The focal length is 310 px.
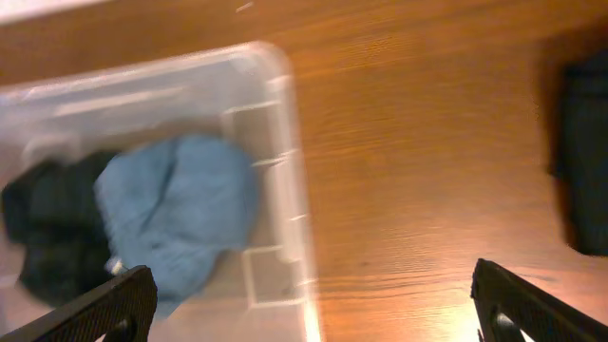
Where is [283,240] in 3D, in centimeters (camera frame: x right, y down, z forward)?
(-2.2, 8.7, 37.7)

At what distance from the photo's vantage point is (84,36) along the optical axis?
40.4cm

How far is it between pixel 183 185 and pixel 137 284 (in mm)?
262

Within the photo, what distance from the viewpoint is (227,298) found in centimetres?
38.6

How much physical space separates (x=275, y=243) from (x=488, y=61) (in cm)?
33.0

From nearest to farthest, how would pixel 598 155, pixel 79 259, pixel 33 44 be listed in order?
pixel 598 155, pixel 79 259, pixel 33 44

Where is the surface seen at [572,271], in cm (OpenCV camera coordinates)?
(30.5, 11.4, 34.3)

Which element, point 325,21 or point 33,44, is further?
point 33,44

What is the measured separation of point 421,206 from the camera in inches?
14.16

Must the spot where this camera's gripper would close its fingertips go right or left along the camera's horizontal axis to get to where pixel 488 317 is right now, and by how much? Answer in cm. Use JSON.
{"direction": "right", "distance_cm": 5.3}

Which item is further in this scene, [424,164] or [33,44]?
[33,44]

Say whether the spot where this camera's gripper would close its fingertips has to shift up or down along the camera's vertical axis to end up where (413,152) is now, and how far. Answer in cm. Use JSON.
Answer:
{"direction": "up", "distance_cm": 5.5}

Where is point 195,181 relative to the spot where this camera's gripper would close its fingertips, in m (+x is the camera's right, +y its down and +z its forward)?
(-0.114, -0.022, 0.238)

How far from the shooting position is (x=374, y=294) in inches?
14.41

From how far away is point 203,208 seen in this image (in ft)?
1.104

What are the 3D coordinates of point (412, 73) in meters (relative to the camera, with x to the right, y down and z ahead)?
(0.131, -0.113, 0.360)

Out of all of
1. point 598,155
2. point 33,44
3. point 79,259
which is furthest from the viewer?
point 33,44

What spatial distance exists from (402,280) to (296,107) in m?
0.241

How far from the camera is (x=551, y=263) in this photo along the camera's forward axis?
1.133ft

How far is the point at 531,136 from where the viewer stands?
0.347m

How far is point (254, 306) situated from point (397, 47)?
0.359 meters

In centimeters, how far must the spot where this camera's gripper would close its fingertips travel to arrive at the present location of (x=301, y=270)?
29.3

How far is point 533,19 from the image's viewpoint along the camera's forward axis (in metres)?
0.347

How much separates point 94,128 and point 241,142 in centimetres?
19.8

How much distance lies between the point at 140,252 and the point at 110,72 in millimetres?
238

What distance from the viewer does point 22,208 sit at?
1.150ft

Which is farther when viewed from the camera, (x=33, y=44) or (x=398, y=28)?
(x=33, y=44)
